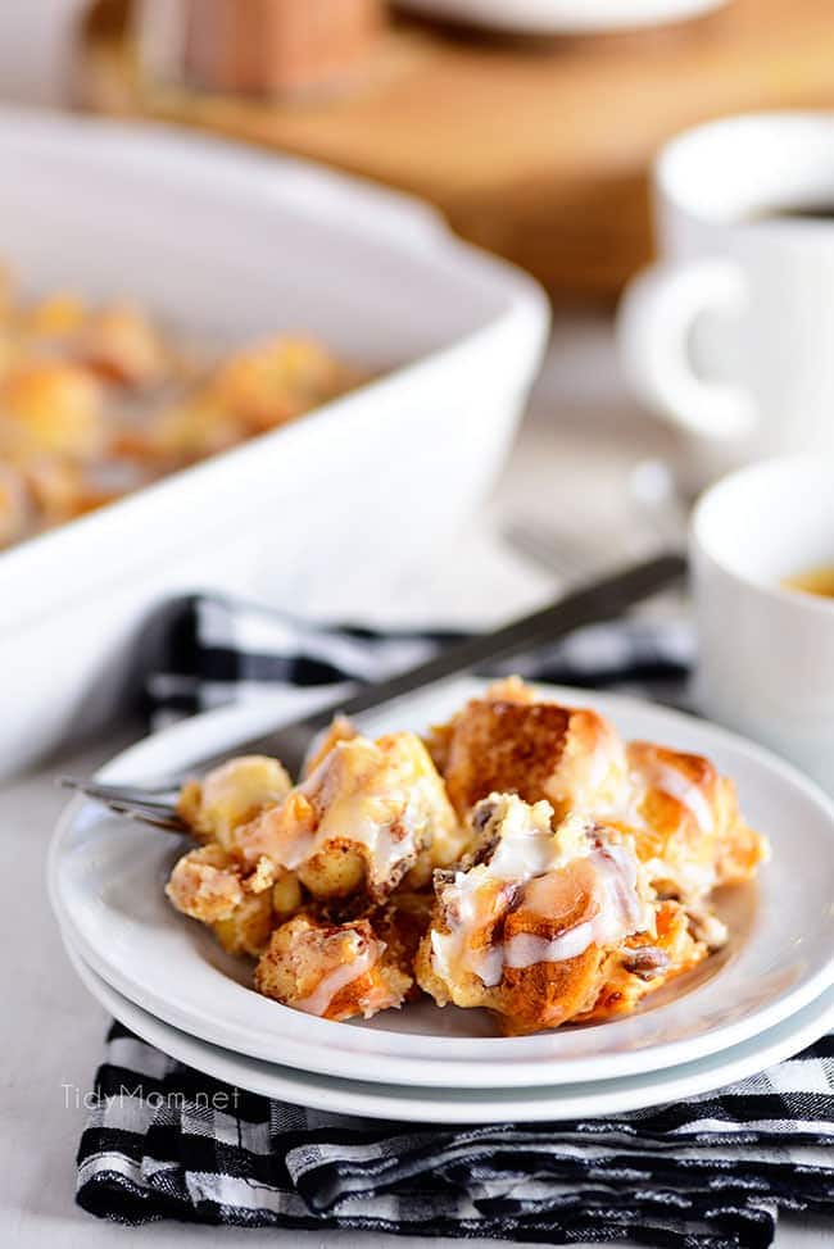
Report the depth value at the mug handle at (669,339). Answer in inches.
It's 33.9 inches away.

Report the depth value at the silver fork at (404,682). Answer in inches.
It's 27.4 inches away.

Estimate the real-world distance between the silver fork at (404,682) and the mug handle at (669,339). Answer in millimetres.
It's about 209 millimetres.

